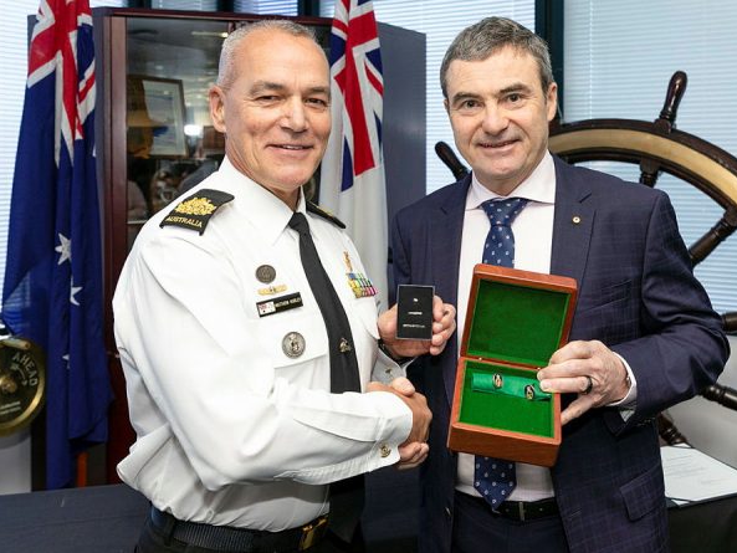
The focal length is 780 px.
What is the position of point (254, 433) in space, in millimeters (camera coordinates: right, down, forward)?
(-161, 222, 1115)

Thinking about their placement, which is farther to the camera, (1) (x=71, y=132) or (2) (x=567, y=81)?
(2) (x=567, y=81)

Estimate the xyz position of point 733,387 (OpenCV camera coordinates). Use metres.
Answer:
(1.38, 0.42, 2.87)

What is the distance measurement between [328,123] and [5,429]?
1974 mm

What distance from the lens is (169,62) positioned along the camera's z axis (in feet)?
10.5

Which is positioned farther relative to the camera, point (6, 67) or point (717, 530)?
point (6, 67)

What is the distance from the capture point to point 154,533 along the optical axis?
4.31 ft

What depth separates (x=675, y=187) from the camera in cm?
313

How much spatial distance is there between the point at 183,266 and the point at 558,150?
1714 millimetres

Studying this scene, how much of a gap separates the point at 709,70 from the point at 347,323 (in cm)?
237

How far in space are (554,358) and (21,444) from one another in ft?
8.59

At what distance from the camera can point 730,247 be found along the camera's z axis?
3023 mm

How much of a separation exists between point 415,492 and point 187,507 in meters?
0.86

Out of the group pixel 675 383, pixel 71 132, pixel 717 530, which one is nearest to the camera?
pixel 675 383

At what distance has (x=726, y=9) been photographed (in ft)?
9.81

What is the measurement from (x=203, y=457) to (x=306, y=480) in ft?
0.52

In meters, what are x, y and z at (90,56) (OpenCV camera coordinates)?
(-1.02, -0.81, 2.92)

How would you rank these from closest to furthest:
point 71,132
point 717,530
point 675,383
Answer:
point 675,383
point 717,530
point 71,132

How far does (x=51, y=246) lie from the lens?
2872 millimetres

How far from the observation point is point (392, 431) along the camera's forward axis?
124 centimetres

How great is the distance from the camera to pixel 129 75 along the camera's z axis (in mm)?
3131

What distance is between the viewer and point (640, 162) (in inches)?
94.6

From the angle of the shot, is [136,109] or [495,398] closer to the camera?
[495,398]
